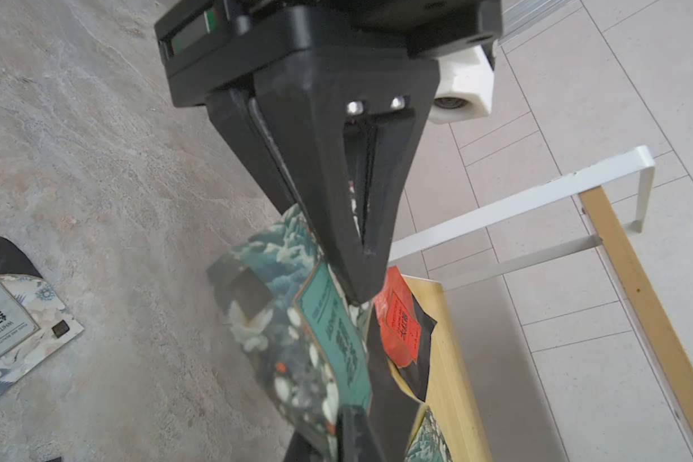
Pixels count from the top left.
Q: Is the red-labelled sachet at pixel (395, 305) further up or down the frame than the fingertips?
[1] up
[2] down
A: [1] up
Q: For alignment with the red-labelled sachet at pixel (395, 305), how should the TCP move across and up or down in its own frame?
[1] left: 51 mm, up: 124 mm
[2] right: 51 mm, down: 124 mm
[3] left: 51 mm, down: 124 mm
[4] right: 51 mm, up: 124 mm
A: [2] right: 51 mm, down: 124 mm
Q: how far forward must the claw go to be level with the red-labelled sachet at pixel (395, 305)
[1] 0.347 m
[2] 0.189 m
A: [2] 0.189 m
